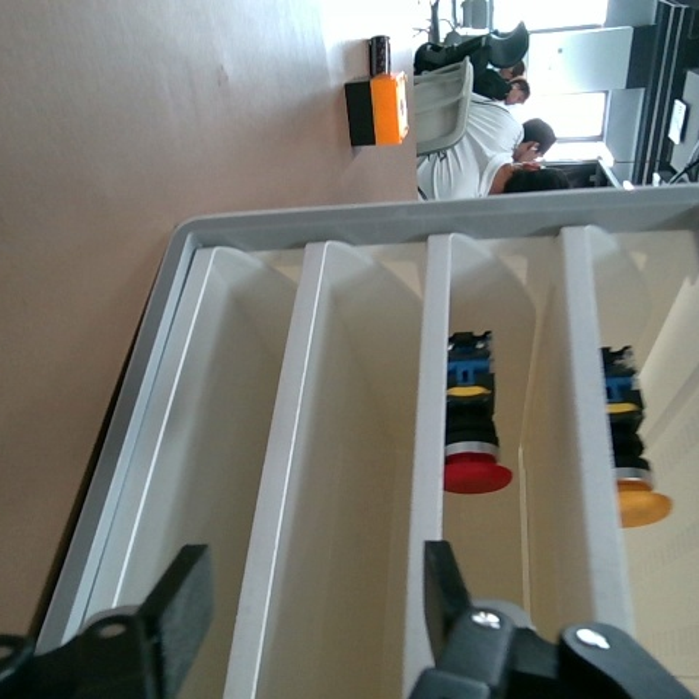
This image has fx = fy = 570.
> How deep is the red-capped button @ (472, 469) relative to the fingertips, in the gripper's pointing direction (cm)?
9.7 cm
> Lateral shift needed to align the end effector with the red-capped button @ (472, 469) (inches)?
2.6 in right
